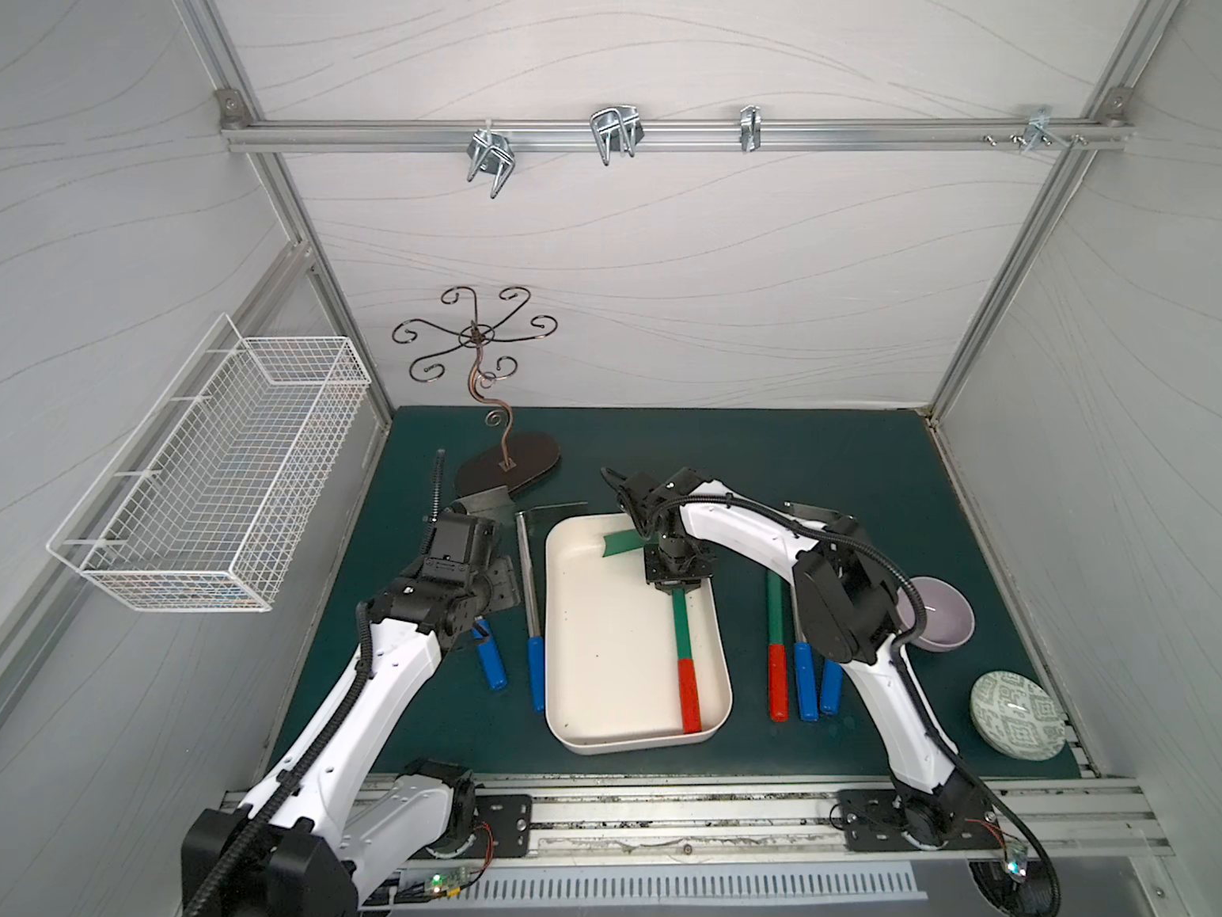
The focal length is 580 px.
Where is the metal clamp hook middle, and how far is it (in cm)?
(620, 129), 78.2 cm
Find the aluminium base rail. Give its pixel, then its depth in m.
(1117, 817), 0.777 m
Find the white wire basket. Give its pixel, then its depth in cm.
(208, 505), 69.6 cm
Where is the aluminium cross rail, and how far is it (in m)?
(240, 136), 0.786 m
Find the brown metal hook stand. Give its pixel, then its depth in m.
(510, 464), 1.121 m
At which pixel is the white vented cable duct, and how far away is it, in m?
(905, 884), 0.719 m
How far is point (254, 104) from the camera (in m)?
0.799
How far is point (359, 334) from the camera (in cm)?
110.0
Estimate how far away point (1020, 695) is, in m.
0.836
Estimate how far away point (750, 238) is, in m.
0.971
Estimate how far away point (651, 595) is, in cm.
96.4
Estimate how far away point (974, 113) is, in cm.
82.9
